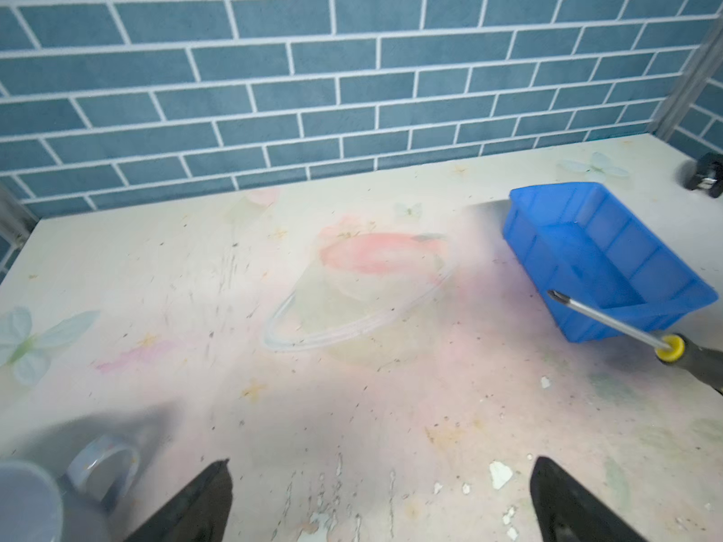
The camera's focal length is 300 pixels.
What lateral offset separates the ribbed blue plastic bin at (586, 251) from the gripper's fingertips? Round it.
right by 11 inches
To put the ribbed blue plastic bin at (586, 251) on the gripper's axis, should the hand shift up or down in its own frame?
down
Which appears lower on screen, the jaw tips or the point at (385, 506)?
the point at (385, 506)
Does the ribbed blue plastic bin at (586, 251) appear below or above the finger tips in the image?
above
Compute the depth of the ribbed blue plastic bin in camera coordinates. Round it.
16 inches
